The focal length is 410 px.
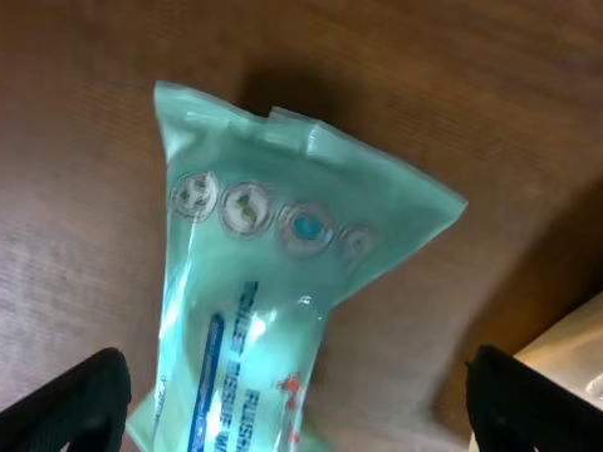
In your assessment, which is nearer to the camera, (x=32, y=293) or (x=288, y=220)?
(x=288, y=220)

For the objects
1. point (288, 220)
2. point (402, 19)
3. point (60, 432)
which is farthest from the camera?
point (402, 19)

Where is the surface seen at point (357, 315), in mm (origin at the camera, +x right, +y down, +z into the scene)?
(20, 33, 148)

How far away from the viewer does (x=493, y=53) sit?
131 mm

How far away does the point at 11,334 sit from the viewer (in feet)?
0.508

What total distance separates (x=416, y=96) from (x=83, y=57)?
0.367 feet

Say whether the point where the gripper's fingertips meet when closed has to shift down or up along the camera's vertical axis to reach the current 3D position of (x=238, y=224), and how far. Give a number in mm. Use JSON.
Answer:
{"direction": "up", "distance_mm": 34}

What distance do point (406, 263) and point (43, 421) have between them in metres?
0.113

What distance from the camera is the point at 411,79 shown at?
13.4 centimetres

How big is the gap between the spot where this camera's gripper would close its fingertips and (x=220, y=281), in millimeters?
29

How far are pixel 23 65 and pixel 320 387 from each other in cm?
15.4

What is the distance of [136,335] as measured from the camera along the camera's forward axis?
0.153 metres

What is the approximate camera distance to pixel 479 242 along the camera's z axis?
142 mm

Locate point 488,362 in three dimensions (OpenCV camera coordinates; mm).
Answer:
(40, 29, 87)

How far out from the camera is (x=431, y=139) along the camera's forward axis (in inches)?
5.37

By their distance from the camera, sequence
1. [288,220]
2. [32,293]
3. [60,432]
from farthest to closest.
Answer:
[32,293] > [288,220] > [60,432]

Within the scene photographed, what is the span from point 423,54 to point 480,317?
93 millimetres

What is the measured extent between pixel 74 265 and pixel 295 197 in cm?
9.7

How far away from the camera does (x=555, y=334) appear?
0.133 meters

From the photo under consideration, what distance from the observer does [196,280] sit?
0.103 metres

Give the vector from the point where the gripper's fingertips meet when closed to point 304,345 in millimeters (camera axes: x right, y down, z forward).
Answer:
(0, -4, 6)

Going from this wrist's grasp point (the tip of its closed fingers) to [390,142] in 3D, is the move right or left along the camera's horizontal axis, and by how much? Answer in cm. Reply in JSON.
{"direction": "right", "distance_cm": 2.9}

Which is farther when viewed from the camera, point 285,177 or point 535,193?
point 535,193

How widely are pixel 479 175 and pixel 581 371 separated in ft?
0.225

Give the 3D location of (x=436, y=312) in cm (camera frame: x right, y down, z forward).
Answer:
(4.9, 3.1, 14.7)

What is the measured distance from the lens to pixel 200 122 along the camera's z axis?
4.33 inches
